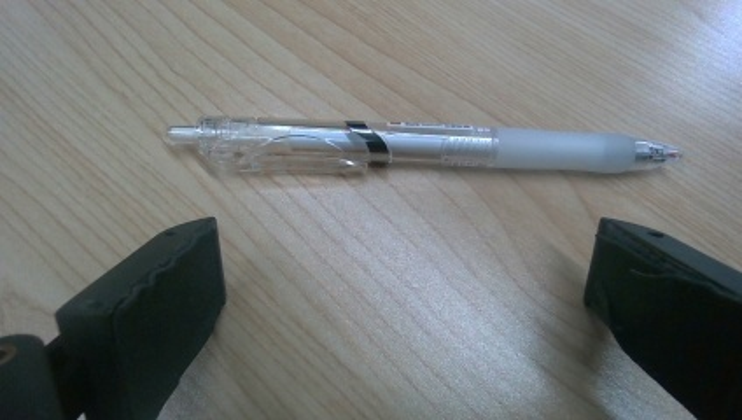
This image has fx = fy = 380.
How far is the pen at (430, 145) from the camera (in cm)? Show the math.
Actual span ≈ 14.8 cm
Opposite edges: (170, 145), (665, 145)
Span in pixels = 665 - 170 = 495 px
Depth = focal length · actual span / span in pixels = 380 · 14.8 / 495 = 11.4 cm
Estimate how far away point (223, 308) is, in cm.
9.6
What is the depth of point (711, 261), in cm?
6.6
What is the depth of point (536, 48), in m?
0.138
